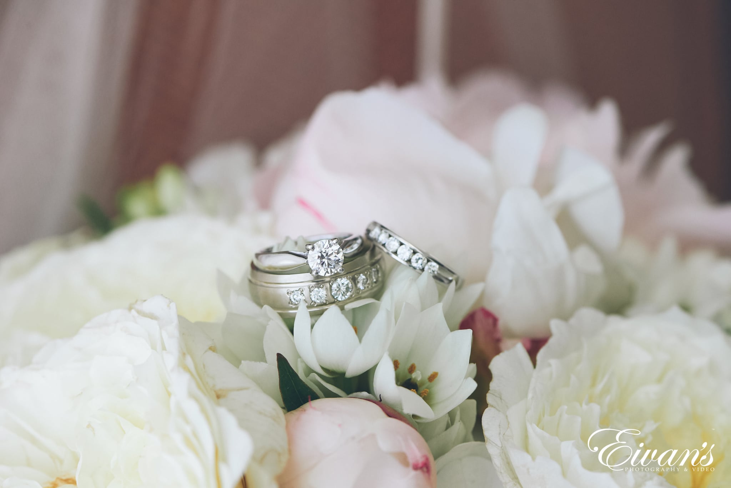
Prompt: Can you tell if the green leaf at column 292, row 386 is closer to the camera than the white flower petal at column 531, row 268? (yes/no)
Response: Yes

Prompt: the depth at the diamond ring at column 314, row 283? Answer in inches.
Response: 4.7

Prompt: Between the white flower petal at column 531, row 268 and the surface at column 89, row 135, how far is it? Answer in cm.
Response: 11.1

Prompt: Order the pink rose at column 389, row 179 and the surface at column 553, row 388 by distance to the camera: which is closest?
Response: surface at column 553, row 388

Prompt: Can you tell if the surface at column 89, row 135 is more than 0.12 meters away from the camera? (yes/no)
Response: Yes

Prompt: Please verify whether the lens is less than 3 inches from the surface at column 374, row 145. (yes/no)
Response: No

